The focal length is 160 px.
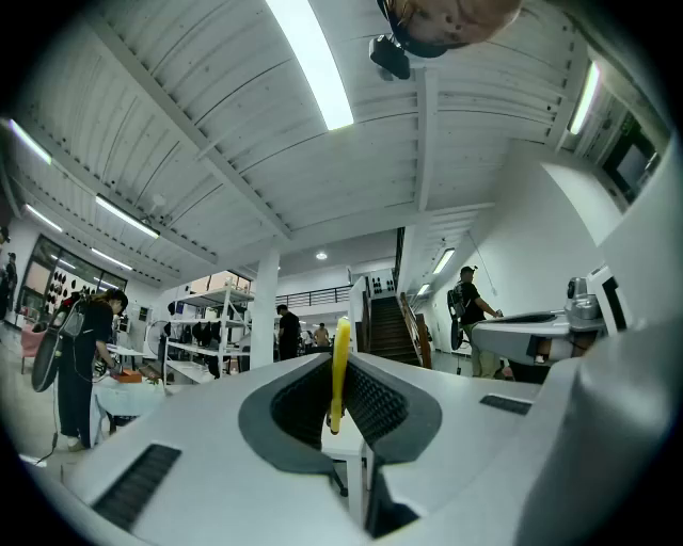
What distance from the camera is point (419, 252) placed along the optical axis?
125.53 inches

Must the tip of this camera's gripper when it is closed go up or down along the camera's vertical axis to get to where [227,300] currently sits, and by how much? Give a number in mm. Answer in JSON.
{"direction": "down", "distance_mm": 289}

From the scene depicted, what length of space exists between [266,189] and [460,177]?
2.480 meters

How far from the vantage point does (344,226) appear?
2284 millimetres

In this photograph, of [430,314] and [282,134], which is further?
[430,314]

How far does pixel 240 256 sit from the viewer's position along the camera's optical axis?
2.771 metres

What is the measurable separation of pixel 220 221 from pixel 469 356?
5997 mm

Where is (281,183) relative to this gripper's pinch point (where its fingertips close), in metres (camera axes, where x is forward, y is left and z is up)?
(1.597, 0.700, 1.116)

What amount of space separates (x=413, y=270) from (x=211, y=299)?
4491 mm

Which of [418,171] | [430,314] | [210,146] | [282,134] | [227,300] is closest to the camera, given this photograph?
[210,146]

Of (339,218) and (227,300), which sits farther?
(339,218)

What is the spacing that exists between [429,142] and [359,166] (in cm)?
76.7

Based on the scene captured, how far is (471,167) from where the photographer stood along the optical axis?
4.800 ft

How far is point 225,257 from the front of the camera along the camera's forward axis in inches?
114.22

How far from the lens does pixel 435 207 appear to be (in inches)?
76.63

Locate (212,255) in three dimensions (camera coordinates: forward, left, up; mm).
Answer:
(2873, 2665, 378)

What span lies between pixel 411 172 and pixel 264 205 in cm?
188.5

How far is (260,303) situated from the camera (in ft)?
7.147

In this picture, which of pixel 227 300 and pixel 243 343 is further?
pixel 243 343

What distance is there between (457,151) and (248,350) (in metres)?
3.907

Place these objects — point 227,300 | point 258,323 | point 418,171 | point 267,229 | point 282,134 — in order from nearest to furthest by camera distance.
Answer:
point 282,134 < point 418,171 < point 227,300 < point 258,323 < point 267,229

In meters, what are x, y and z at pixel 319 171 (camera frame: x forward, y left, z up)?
(1.607, 0.222, 1.137)

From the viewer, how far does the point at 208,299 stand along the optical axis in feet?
7.341

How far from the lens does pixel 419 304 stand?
5189 millimetres

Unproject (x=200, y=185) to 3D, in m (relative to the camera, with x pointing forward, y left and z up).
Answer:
(1.465, 1.719, 1.092)

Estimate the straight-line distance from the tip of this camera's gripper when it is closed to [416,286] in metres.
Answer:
5.670

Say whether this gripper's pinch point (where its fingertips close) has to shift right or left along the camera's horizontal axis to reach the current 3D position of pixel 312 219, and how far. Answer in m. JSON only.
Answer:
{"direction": "left", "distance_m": 0.421}
